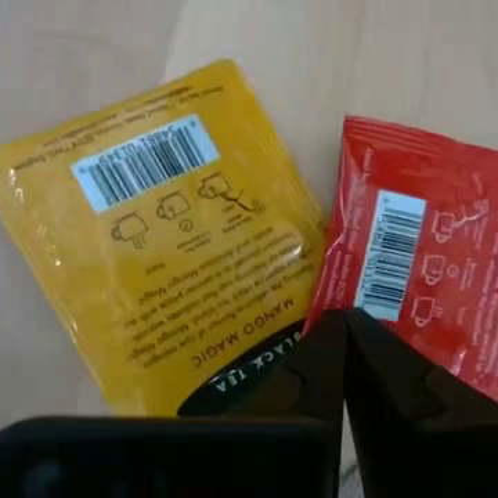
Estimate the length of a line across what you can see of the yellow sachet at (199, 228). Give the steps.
True span ≈ 6.2 cm
Edges: (55, 309), (299, 174)
Apparent span = √((299 − 55)² + (309 − 174)²) = 279 px
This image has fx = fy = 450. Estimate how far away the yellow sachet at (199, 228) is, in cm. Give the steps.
Distance = focal length × true span / apparent span = 450 × 6.2 / 279 = 10.0 cm
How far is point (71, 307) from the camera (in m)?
0.094
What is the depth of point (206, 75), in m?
0.109
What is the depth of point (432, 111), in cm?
12.5
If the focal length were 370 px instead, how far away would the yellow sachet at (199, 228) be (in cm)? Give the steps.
Distance = focal length × true span / apparent span = 370 × 6.2 / 279 = 8.2 cm
